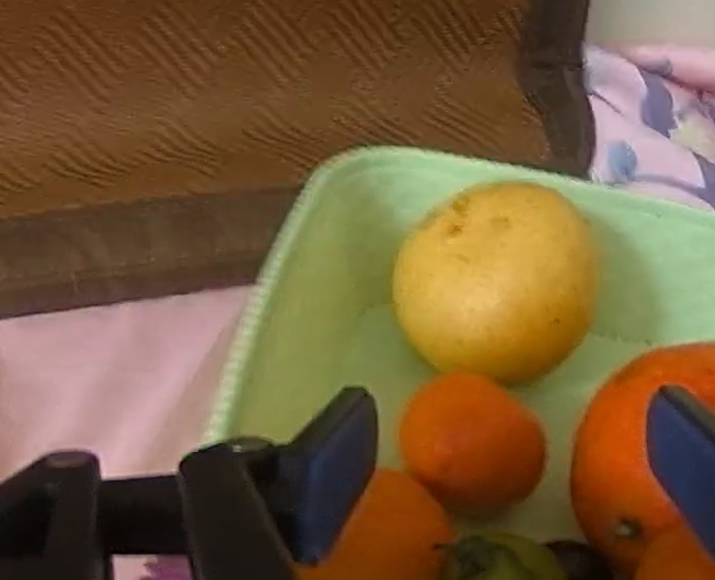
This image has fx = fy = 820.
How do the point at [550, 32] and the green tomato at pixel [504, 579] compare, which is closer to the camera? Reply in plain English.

Between the point at [550, 32] and the green tomato at pixel [504, 579], the one more in the foreground is the green tomato at pixel [504, 579].

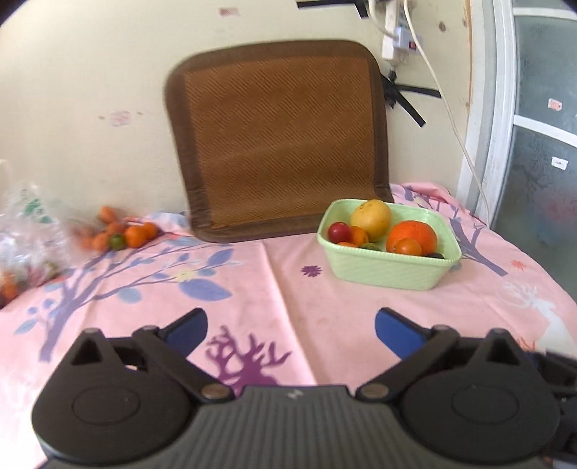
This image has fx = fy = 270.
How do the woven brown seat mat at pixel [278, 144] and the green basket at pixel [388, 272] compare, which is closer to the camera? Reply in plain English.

Between the woven brown seat mat at pixel [278, 144] and the green basket at pixel [388, 272], the one more in the foreground is the green basket.

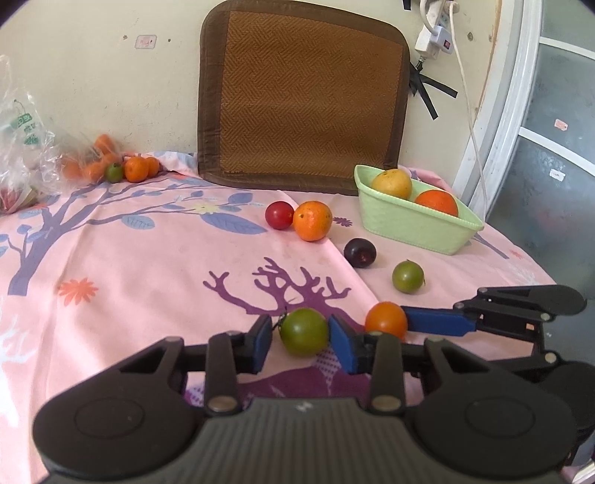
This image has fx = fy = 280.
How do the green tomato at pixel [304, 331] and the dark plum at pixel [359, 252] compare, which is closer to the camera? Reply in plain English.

Between the green tomato at pixel [304, 331] and the dark plum at pixel [359, 252], the one more in the foreground is the green tomato.

